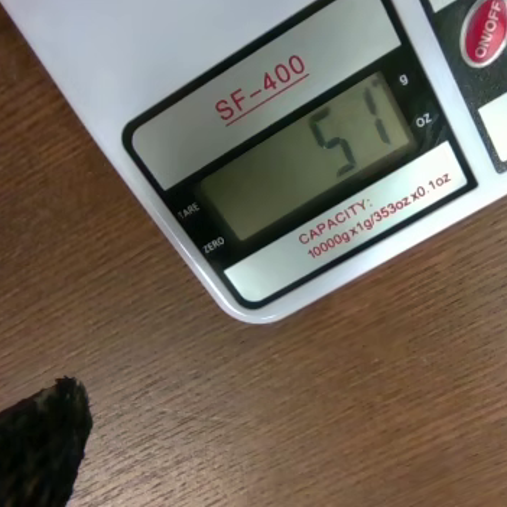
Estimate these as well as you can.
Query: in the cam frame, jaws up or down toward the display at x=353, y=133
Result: To aim directly at the display, the end effector must shift, in its own camera frame, up.
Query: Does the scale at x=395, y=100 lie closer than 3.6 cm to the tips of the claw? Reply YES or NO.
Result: NO.
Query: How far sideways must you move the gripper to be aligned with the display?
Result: The lateral move that lines the hand up with the display is 0.9 cm to the right.
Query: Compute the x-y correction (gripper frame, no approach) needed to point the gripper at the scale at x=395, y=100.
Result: To line the gripper up with the scale at x=395, y=100 in its own frame, it should move 1.9 cm to the right and 5.5 cm up.
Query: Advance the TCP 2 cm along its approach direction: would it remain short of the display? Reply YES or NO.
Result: YES.
